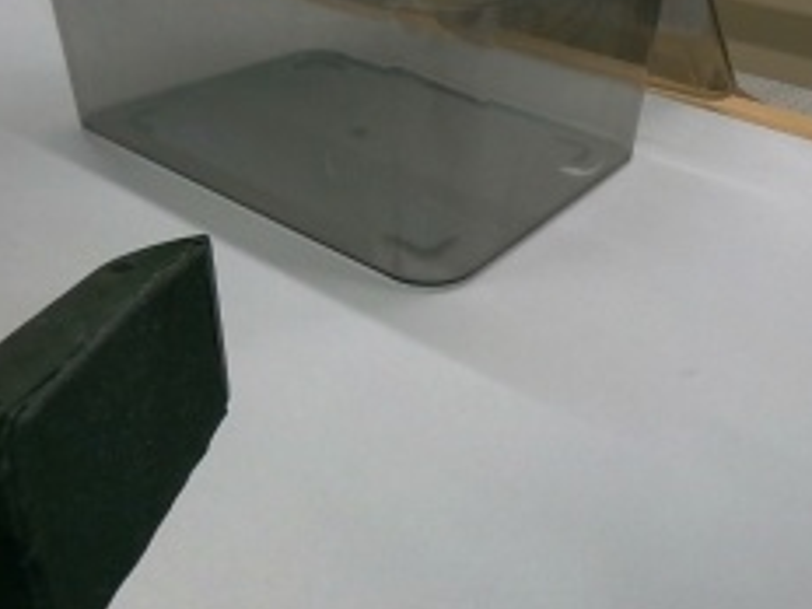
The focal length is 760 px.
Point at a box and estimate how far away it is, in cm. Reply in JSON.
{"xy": [362, 61], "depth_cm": 23.1}
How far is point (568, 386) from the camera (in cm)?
22.6
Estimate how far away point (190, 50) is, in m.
0.278
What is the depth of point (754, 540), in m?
0.183
